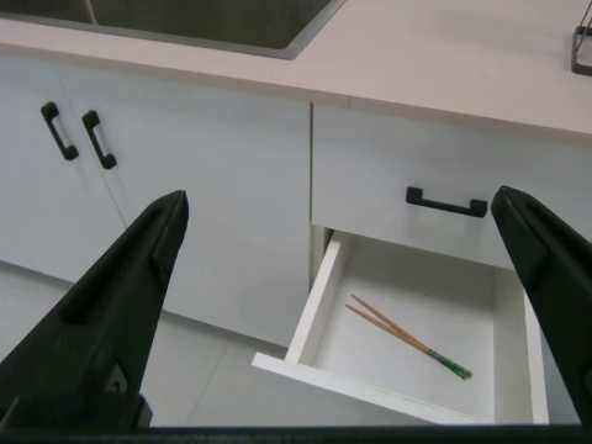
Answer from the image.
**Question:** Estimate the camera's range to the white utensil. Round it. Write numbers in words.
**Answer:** No white utensil in this image.

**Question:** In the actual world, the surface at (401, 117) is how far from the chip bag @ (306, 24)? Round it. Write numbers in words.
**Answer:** Not in view.

